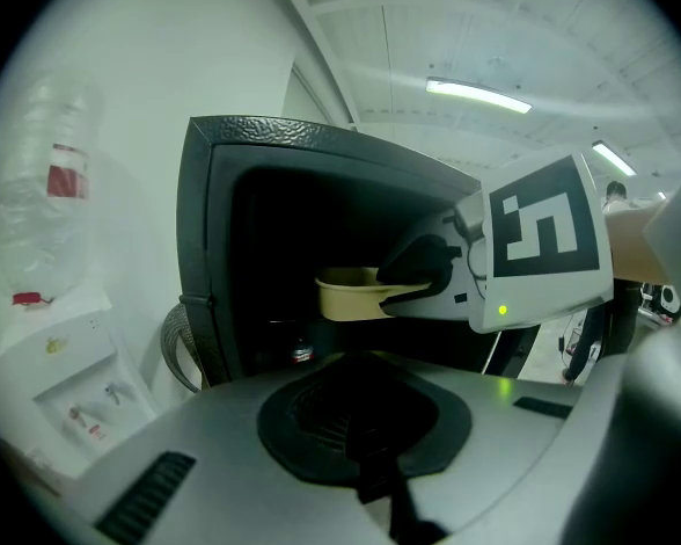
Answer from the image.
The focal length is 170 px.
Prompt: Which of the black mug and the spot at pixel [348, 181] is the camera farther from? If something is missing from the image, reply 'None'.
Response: None

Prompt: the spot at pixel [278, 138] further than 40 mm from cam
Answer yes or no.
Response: Yes

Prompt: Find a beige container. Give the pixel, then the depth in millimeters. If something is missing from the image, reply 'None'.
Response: [352, 293], 191 mm

